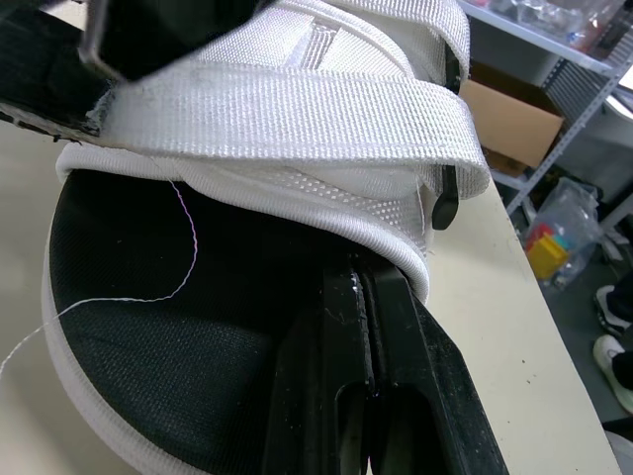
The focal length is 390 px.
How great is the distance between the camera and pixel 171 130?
2.60 inches

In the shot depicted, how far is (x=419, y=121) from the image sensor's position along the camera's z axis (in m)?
0.078

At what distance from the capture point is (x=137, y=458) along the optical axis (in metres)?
0.071

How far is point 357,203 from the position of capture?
8.5 cm

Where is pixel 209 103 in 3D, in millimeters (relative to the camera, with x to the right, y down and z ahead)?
(-19, -24, 69)

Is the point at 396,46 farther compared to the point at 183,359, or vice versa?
the point at 396,46

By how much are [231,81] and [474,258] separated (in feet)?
0.457

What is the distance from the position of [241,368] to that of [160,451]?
20mm

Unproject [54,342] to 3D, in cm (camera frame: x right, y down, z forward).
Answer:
(-5.4, 2.1, 7.9)

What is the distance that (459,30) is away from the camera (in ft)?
0.381

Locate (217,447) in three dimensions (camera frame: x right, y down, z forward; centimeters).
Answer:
(-1.9, 3.8, 7.1)

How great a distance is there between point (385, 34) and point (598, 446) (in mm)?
141

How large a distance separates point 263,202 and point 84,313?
0.044 m

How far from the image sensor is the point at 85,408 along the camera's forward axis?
7.5 cm

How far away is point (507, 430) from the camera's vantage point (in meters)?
0.115

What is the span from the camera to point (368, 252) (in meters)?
0.087

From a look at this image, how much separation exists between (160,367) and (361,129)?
0.061 m

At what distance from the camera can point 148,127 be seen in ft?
0.214

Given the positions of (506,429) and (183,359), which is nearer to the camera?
(183,359)

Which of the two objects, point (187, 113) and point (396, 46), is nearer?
point (187, 113)

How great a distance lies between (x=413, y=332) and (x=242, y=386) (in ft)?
0.122
